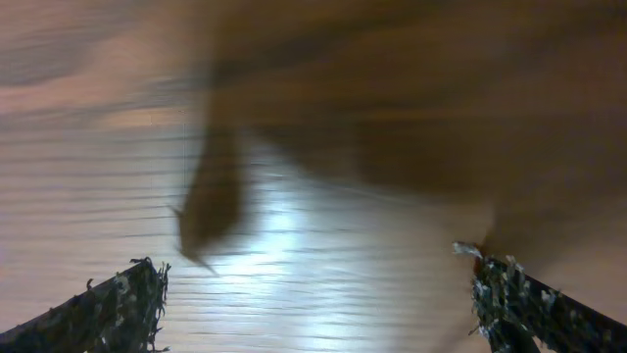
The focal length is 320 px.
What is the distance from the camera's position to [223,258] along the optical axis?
0.356ft

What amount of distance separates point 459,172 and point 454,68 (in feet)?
0.093

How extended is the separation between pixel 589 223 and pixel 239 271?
0.108 metres

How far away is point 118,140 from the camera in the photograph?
0.318 ft

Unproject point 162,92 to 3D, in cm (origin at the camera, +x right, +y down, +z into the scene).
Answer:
(-4.2, -2.3, 9.0)

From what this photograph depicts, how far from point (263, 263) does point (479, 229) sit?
6.9 cm

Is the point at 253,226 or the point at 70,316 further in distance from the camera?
the point at 253,226

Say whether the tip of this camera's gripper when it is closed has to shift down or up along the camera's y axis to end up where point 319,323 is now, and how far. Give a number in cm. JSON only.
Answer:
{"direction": "down", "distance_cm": 1.8}

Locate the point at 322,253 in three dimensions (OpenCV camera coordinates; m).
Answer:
(0.004, 0.026, 0.103)

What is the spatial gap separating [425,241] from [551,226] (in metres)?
0.035

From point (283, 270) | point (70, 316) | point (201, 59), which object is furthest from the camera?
point (283, 270)

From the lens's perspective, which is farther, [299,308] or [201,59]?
[299,308]

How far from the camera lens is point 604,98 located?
78 mm

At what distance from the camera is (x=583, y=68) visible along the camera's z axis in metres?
0.076

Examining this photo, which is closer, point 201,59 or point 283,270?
point 201,59

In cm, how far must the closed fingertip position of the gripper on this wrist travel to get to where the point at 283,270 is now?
1.6

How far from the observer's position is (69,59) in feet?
0.293

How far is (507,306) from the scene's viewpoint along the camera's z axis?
80mm

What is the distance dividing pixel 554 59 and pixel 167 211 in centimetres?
11.7

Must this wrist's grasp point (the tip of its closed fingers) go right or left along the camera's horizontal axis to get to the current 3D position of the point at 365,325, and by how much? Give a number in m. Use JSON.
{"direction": "right", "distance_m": 0.020}

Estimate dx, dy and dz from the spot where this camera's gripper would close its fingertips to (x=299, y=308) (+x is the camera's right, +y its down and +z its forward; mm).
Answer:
(-4, 13, 18)

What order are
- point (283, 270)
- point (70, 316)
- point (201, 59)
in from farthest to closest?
1. point (283, 270)
2. point (201, 59)
3. point (70, 316)

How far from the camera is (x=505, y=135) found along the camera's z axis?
0.084 meters

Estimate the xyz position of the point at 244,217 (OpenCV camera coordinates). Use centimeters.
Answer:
(-2.1, 1.4, 10.2)

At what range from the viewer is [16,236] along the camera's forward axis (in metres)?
0.116

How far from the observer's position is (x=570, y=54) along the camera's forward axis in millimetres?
75

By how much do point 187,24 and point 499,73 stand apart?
8.0cm
